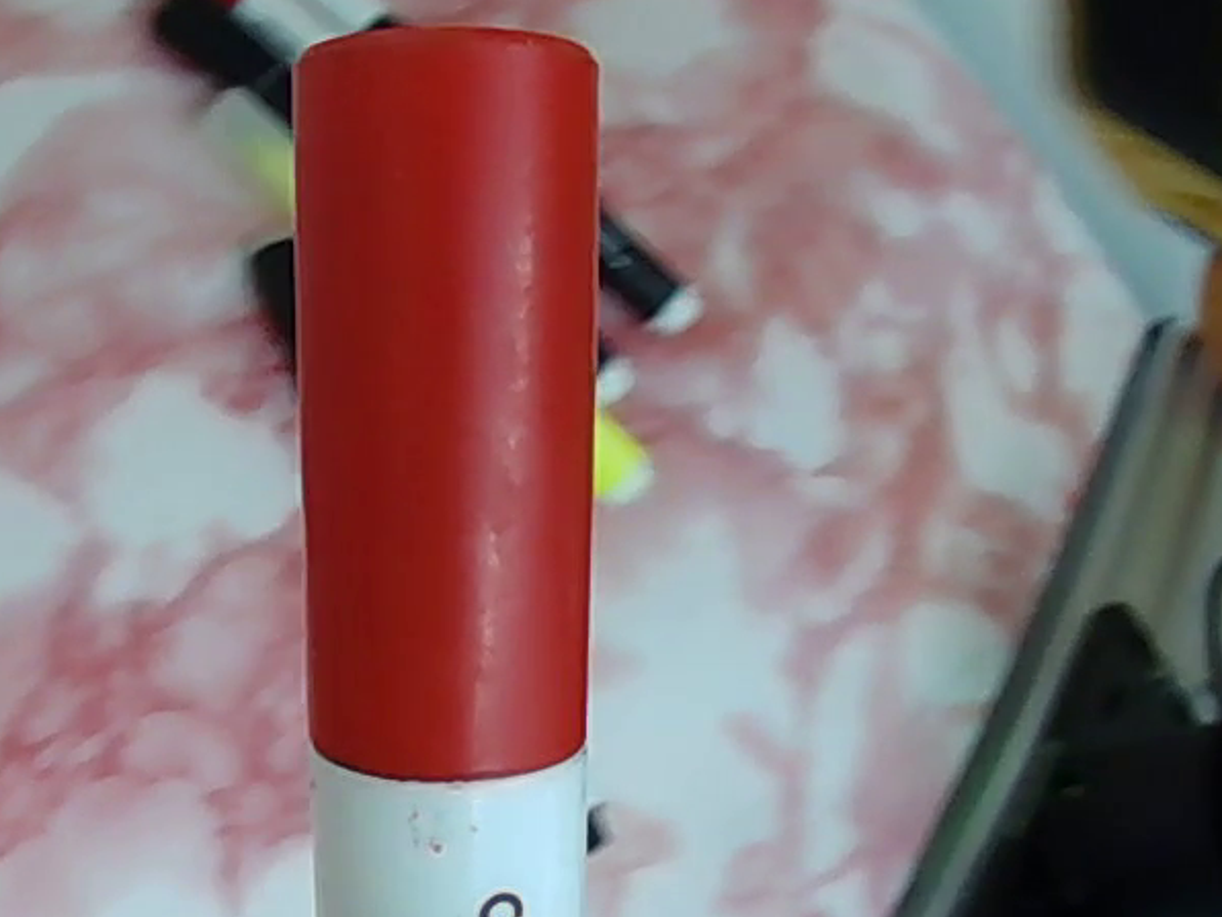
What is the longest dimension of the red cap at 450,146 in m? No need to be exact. 0.04 metres.
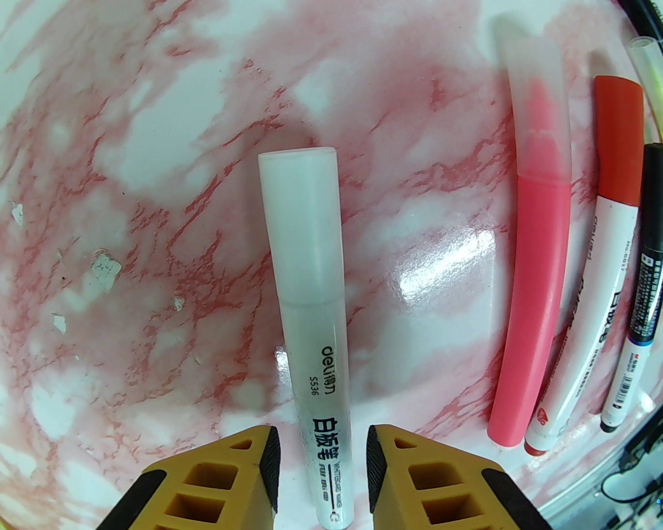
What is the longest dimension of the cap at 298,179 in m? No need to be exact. 0.03 metres.
